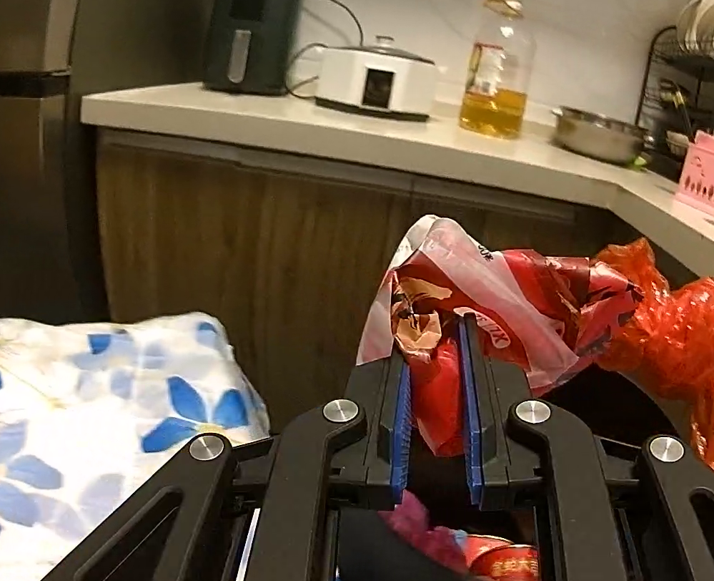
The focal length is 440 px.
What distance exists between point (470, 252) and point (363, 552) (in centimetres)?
17.9

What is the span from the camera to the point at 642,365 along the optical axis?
13.1 centimetres

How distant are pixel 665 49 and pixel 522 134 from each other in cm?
54.8

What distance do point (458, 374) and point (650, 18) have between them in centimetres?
141.8

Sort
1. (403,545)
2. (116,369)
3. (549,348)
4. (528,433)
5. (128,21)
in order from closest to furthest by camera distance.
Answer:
(528,433)
(549,348)
(403,545)
(116,369)
(128,21)

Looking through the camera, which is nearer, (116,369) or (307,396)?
(116,369)

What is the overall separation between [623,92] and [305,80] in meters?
0.937

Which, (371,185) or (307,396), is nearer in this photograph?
(371,185)

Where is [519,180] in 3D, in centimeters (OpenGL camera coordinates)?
(25.5, 17.2, -64.0)

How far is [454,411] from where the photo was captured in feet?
0.335

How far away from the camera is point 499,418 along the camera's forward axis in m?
0.077

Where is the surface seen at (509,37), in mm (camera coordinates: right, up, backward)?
(333, 572, -826)

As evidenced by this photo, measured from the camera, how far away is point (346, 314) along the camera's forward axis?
797 millimetres

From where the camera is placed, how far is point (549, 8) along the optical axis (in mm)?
945

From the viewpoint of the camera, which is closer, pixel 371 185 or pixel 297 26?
pixel 371 185

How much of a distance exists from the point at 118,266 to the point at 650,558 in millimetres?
942

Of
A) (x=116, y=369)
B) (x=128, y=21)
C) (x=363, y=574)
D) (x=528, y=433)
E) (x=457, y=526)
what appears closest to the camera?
(x=528, y=433)

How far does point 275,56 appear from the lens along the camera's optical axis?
904 millimetres

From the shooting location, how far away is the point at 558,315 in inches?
4.93

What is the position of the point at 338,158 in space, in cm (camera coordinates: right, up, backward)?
(-3.2, 20.3, -65.8)

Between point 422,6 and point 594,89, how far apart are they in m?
0.564

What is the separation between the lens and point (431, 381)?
4.03 inches

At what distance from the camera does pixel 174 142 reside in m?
0.682
